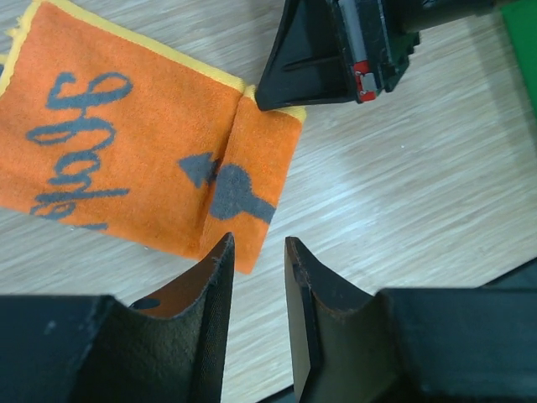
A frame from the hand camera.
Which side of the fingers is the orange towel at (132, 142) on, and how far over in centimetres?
left: 9.0
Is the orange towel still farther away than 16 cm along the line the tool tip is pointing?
No.
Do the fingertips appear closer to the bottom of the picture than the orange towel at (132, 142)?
Yes.
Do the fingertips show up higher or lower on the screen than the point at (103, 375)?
Higher.
